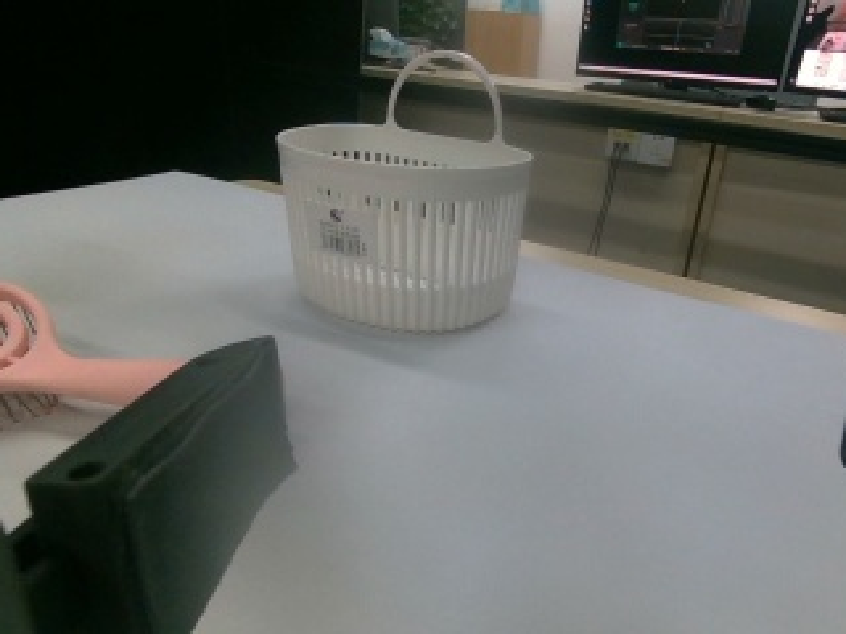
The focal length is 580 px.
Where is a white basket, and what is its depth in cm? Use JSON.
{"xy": [405, 199], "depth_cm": 30.4}
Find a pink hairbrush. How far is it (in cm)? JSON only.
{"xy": [17, 371], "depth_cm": 23.3}
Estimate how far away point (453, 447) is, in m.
0.25
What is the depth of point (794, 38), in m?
1.53
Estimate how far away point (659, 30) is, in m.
1.69
